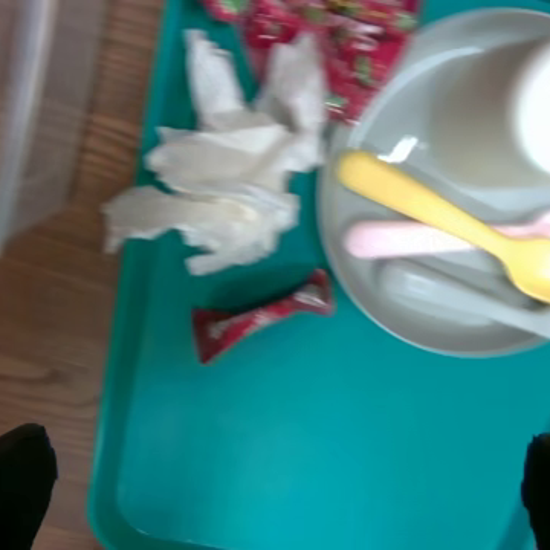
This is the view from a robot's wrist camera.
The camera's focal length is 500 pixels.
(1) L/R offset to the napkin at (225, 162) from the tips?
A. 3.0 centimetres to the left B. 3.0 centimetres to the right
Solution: A
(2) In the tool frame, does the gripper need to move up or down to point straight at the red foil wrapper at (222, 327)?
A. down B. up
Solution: A
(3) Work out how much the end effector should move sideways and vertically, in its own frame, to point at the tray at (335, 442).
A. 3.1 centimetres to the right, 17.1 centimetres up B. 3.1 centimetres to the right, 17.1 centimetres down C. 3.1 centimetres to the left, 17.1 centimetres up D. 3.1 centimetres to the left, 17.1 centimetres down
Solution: B
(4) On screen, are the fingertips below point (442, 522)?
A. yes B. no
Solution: B
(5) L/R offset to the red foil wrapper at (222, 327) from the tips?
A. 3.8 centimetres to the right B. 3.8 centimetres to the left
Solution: B
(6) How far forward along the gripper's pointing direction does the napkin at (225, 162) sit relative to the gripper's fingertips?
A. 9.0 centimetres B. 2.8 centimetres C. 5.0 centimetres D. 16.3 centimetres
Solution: D
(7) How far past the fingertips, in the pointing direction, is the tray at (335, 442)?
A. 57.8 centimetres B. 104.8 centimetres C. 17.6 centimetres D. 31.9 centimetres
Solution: C
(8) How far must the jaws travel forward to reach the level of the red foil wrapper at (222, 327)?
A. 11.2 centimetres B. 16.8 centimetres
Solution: B
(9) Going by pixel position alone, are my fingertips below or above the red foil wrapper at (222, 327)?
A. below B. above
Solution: A
